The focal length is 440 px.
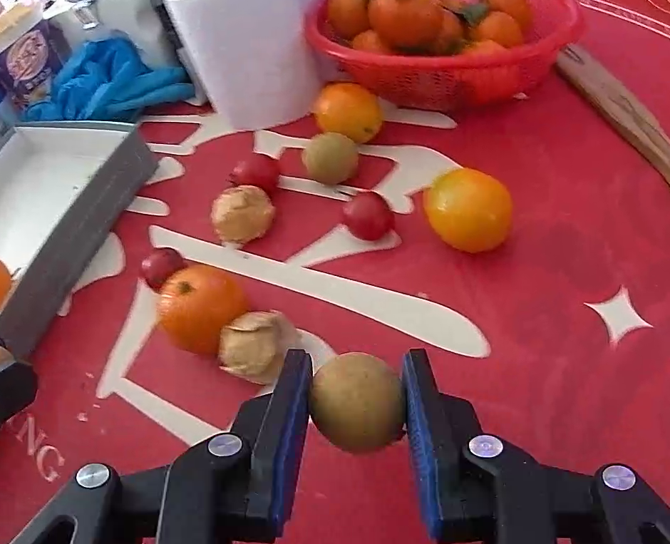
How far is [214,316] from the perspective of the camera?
0.523 feet

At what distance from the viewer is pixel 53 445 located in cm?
16.9

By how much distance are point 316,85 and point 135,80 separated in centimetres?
14.8

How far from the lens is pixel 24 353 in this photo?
197 mm

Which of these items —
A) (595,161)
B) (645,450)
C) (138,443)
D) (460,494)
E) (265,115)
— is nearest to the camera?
(460,494)

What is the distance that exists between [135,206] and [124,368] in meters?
0.107

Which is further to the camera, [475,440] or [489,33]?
[489,33]

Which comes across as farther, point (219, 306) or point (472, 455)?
point (219, 306)

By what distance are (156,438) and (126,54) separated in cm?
28.7

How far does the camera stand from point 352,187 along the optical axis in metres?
0.212

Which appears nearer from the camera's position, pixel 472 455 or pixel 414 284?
pixel 472 455

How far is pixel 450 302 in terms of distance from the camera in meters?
0.166

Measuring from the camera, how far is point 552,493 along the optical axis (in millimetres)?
65

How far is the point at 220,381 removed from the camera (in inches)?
6.70

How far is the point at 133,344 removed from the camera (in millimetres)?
190

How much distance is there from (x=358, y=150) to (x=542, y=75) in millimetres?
116

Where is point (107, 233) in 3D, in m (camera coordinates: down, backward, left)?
(-0.022, -0.239, 0.136)

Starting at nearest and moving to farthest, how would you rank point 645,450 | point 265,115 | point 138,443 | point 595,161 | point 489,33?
1. point 645,450
2. point 138,443
3. point 595,161
4. point 489,33
5. point 265,115

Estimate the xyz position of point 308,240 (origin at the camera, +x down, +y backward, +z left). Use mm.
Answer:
(-14, -200, 12)

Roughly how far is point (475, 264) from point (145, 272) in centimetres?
14.4

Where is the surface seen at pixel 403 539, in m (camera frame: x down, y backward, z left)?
(0.087, -0.123, -0.021)

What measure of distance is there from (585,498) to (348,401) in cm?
5.7

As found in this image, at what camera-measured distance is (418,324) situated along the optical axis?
0.165m
